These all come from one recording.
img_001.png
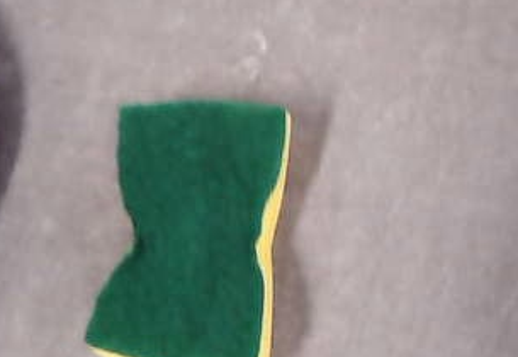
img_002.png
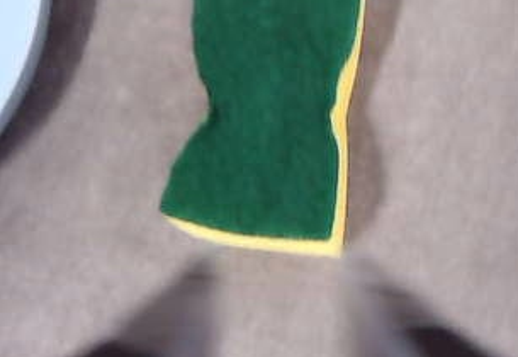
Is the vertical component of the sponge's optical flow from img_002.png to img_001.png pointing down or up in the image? Down.
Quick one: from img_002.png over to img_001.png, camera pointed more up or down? Up.
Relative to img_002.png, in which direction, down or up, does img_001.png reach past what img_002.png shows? Up.
